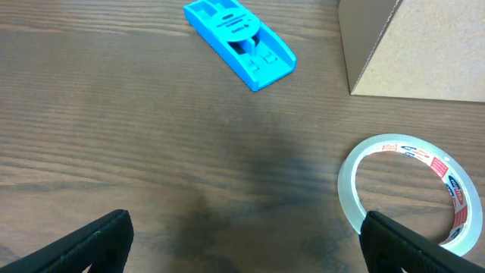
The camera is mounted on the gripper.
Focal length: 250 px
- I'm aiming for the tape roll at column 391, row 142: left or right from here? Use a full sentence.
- In this image, the tape roll at column 391, row 142 sits on the gripper's right.
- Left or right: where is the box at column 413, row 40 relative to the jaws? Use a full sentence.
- The lateral correction needed for the box at column 413, row 40 is to the right.
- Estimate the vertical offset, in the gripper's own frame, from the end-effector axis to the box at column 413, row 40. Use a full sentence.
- Relative to where the jaws point in the wrist view, the box at column 413, row 40 is 5.8 centimetres up.
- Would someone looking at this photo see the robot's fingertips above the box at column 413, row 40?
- No.
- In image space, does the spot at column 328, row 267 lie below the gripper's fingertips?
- Yes.
